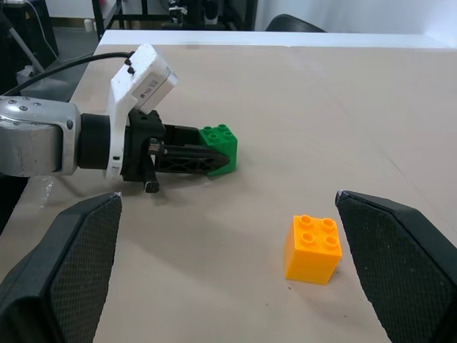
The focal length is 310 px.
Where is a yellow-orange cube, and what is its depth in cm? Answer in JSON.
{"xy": [313, 253], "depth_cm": 20.0}
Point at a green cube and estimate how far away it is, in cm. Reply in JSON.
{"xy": [218, 137], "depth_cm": 29.1}
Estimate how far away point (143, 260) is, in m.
0.231
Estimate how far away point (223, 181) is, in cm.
30.4
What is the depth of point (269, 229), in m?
0.258
